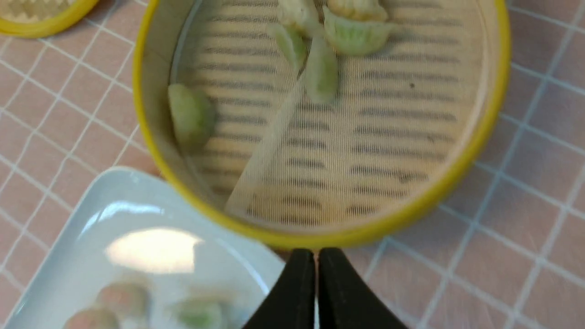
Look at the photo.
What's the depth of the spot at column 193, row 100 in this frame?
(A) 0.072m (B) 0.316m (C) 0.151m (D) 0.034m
B
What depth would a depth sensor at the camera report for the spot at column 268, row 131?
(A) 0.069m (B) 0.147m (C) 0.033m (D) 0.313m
D
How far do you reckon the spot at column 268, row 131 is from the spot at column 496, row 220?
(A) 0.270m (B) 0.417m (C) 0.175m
C
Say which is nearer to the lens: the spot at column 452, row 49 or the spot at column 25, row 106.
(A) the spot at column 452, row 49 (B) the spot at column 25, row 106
A
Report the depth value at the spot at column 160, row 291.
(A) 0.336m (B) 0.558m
A
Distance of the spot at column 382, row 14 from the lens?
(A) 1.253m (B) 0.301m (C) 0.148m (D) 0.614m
B
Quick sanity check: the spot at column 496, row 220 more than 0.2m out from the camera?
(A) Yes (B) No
A
